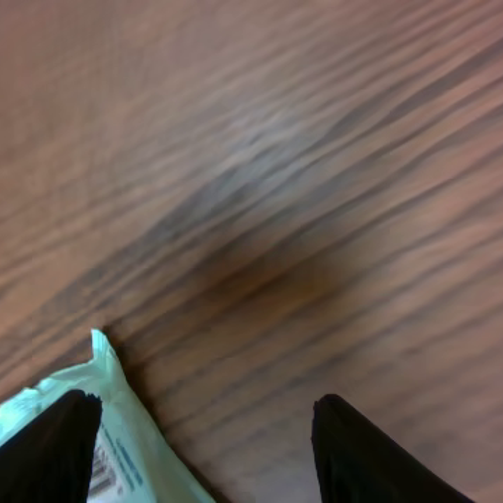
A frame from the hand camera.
[request] Must the jaws be moved left so they line up with the teal packet seen at column 141, row 474?
[reply] yes
[request] Does the TCP fall short of the teal packet seen at column 141, row 474 after 1 cm along its heading?
[reply] yes
[request] Teleop check: in the wrist view, should I jog up or down to line up with the teal packet seen at column 141, row 474, and how far (cm)? Leave out the unit. Use signs: + is up.
[reply] -4.8
